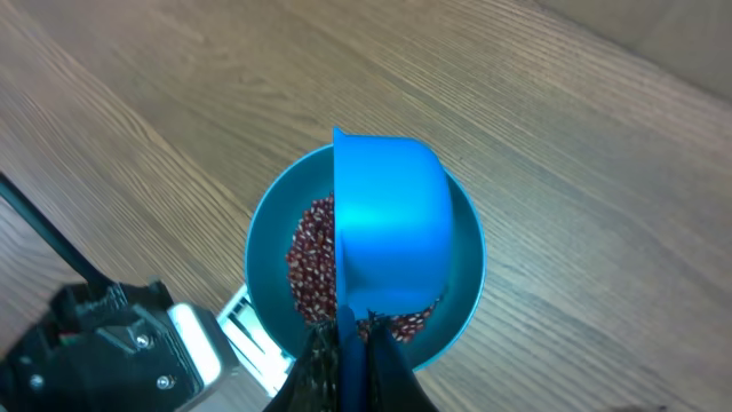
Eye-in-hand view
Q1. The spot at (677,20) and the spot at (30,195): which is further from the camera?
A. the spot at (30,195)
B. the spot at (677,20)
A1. A. the spot at (30,195)

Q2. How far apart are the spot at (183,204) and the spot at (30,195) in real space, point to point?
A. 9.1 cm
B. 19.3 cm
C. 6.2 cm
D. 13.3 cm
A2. B. 19.3 cm

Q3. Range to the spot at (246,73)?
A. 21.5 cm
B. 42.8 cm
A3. B. 42.8 cm

